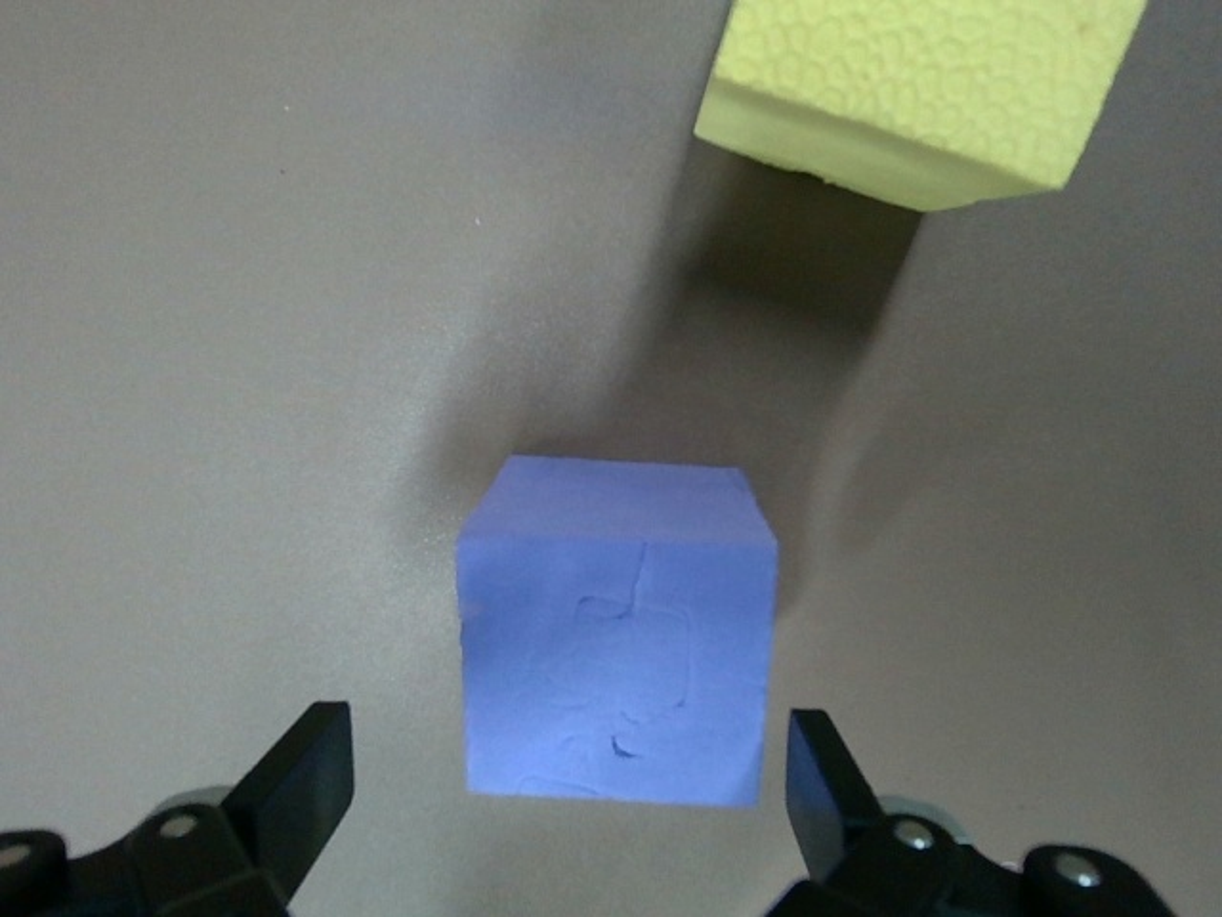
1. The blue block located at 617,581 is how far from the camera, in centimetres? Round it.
Approximately 14 centimetres.
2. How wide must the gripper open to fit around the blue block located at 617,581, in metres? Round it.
The blue block located at 617,581: about 0.06 metres.
